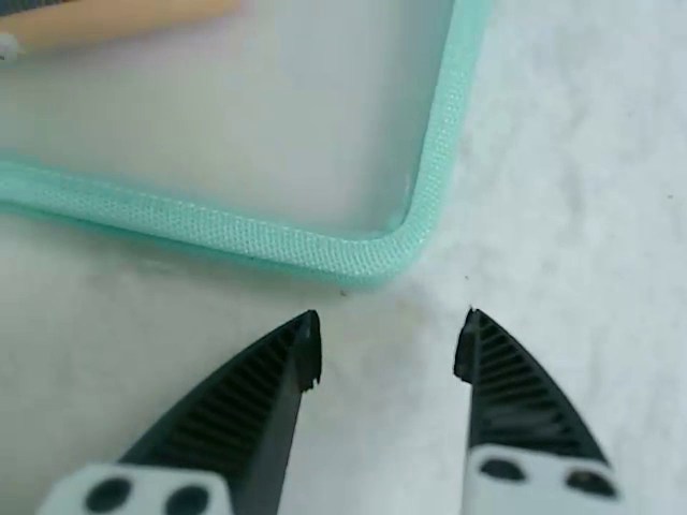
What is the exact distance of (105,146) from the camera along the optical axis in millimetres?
153

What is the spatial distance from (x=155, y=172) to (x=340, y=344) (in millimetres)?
80

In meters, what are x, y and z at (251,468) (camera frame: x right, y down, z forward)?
(-0.018, 0.036, 0.084)

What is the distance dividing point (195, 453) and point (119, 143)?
0.109m

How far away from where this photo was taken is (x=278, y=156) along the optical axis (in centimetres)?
15.7

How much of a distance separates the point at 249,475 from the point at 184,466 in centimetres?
1.1

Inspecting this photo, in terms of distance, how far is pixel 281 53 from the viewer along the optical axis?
161mm

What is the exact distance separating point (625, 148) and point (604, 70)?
2.8 centimetres

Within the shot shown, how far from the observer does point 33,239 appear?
14.3cm

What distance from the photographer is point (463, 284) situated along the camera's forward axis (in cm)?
15.4

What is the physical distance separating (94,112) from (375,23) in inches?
3.76

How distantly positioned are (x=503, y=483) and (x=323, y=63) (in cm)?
13.5

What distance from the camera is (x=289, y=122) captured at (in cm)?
15.8

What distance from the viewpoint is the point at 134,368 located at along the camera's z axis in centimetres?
14.3

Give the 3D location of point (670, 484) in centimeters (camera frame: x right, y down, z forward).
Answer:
(9.9, 7.1, 15.1)

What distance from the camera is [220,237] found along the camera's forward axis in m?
0.137

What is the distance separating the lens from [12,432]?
13.8 cm

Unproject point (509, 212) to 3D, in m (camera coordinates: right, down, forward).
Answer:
(0.051, -0.015, 0.158)
